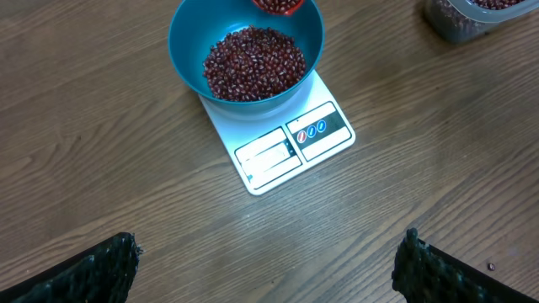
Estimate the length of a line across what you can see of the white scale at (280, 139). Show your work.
Physical size ≈ 15.2 cm
Edges: (225, 148), (330, 94)
Size in the image = √((330 − 225)² + (148 − 94)²) = 118 px
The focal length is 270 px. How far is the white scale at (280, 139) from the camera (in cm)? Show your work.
Distance from the camera = focal length × physical size ÷ size in the image = 270 × 15.2 ÷ 118 = 34.8 cm
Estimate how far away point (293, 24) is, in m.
0.34
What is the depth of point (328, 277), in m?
0.32
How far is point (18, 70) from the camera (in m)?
0.41
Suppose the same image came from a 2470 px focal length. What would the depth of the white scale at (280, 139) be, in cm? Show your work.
Distance from the camera = focal length × physical size ÷ size in the image = 2470 × 15.2 ÷ 118 = 318.2 cm
